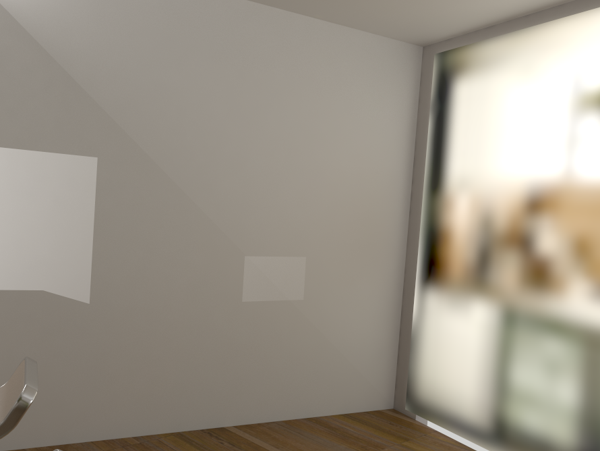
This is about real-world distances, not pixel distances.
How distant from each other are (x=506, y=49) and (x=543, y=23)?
28 cm

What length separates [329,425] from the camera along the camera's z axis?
4.10 meters

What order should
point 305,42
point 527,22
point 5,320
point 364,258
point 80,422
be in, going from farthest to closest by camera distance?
point 364,258 → point 305,42 → point 527,22 → point 80,422 → point 5,320

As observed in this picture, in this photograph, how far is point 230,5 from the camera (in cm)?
375

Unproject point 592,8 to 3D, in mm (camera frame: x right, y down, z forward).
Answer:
(1618, -1198, 3352)

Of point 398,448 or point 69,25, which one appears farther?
point 398,448

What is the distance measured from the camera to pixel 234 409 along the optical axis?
3917 millimetres

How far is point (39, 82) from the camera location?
322 cm

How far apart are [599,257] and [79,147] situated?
2.90m

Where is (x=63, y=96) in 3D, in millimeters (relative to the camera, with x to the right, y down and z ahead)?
(-1316, -717, 3281)

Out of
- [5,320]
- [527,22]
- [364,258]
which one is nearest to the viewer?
[5,320]

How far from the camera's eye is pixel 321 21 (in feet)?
13.4

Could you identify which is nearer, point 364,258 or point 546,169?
point 546,169

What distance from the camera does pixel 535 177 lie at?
3.58 meters

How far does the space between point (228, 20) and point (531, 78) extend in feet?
6.20

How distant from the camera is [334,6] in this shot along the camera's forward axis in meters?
3.81

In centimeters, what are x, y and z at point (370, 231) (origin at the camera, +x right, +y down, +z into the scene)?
(51, 5, 439)

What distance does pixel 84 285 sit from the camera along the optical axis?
339cm

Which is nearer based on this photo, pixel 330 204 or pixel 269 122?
pixel 269 122

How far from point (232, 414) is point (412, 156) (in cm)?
227

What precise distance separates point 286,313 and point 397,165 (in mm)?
1387

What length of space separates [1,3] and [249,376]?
2636 millimetres

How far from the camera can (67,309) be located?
3354 mm
